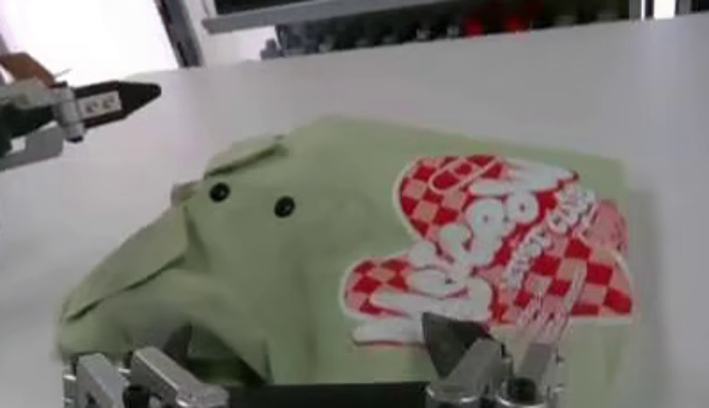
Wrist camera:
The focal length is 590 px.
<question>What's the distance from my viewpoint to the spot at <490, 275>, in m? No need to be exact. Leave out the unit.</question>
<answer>0.28</answer>
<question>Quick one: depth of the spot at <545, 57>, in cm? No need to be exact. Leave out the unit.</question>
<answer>52</answer>
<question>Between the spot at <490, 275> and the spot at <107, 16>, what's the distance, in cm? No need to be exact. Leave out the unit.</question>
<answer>255</answer>
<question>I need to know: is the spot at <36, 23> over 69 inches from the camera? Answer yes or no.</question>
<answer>yes</answer>
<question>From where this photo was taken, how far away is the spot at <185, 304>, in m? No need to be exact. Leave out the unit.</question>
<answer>0.30</answer>
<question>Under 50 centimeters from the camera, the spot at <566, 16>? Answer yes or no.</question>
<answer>no</answer>
